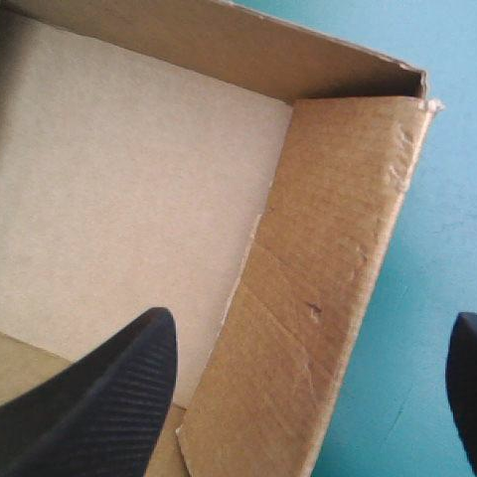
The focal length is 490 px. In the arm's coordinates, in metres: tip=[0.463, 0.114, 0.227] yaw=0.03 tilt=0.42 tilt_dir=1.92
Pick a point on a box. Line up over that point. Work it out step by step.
Box: pixel (203, 158)
Going straight down, the gripper lands at: (325, 319)
Offset right in the image ≈ -0.078 m
Offset up in the image ≈ 0.066 m
Image right, in the arm's axes = (cos(yaw), sin(yaw)) = (cos(0.03), sin(0.03)) = (1.000, 0.030)
Image up, in the arm's axes = (-sin(yaw), cos(yaw)) = (-0.030, 1.000)
Move = offset right × image right + offset up × image up = -0.078 × (1.000, 0.030) + 0.066 × (-0.030, 1.000) = (-0.080, 0.064) m
Goal = tip + move = (0.463, 0.114) + (-0.080, 0.064) = (0.383, 0.178) m
Distance to move = √((-0.080)² + 0.064²) = 0.102 m
Already lined up (within 0.02 m)? 0.102 ≥ 0.02, so no
